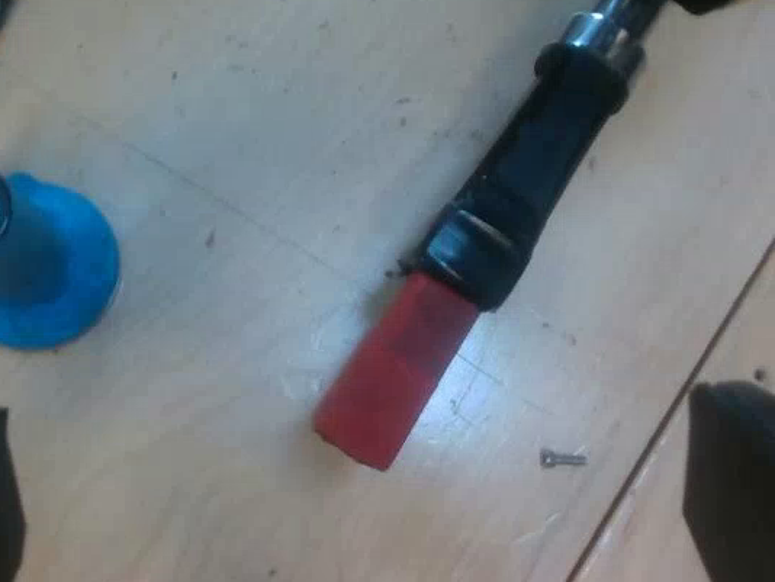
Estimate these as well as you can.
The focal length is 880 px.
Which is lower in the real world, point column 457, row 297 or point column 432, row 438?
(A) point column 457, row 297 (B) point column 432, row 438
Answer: (B) point column 432, row 438
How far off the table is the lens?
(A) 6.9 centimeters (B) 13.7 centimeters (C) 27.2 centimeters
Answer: (C) 27.2 centimeters
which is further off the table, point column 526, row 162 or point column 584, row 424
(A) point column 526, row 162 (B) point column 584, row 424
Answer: (A) point column 526, row 162
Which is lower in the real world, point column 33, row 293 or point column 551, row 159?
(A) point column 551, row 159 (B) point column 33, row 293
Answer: (B) point column 33, row 293
